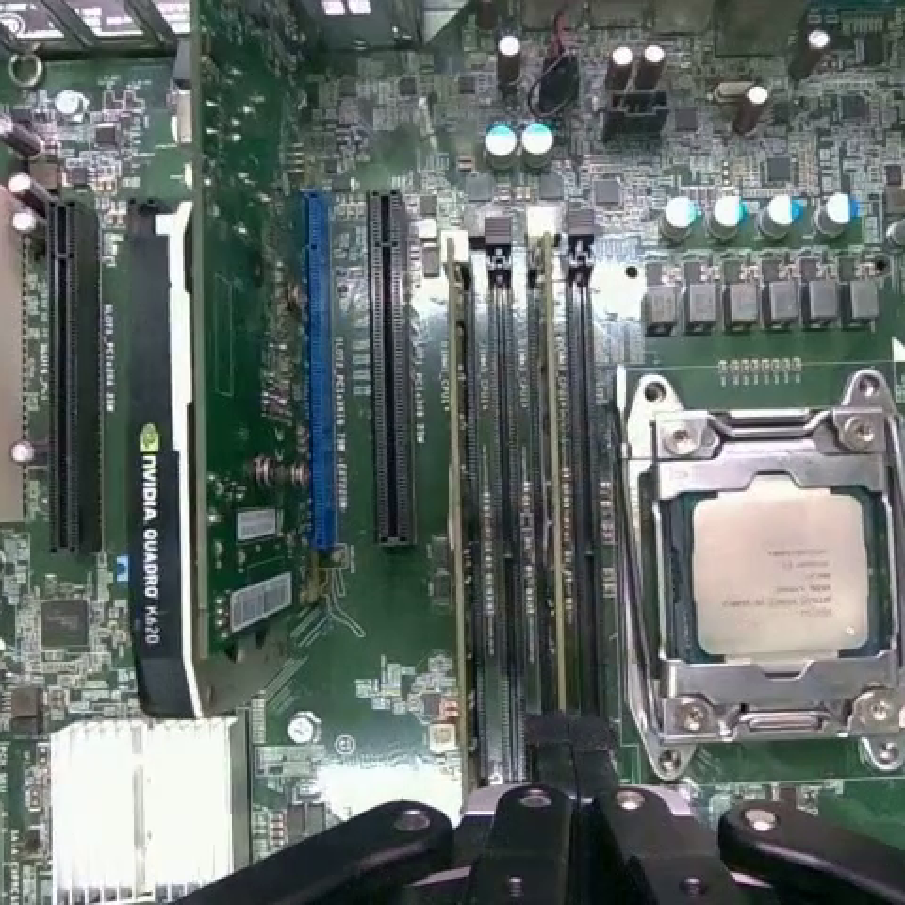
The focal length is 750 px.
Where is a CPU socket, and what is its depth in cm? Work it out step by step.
Location: (779, 568)
Edges: (770, 410), (782, 738)
Size in the image = √((782 − 770)² + (738 − 410)²) = 328 px
Real size ≈ 8.3 cm
Distance = focal length × real size ÷ size in the image = 750 × 8.3 ÷ 328 = 19.0 cm
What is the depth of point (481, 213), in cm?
19.3
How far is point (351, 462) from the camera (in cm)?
19.4
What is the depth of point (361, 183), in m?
0.197
